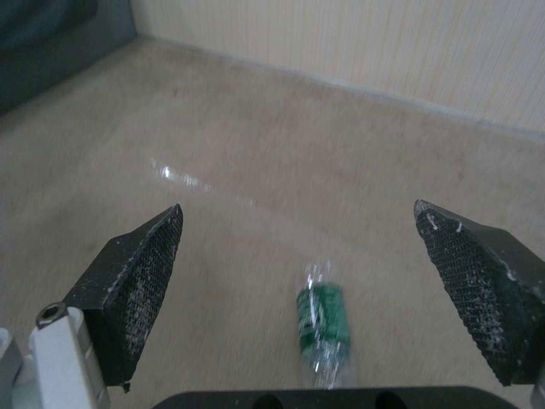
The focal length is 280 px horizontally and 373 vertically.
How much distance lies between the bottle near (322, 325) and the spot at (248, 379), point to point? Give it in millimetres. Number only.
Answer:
86
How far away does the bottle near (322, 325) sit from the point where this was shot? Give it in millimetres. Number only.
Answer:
295
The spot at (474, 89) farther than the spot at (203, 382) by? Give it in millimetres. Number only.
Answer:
306
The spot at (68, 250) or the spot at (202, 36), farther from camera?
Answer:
spot at (202, 36)
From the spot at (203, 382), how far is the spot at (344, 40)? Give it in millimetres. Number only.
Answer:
614
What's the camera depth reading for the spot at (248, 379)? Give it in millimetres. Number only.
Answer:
276
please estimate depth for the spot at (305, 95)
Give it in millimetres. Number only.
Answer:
618
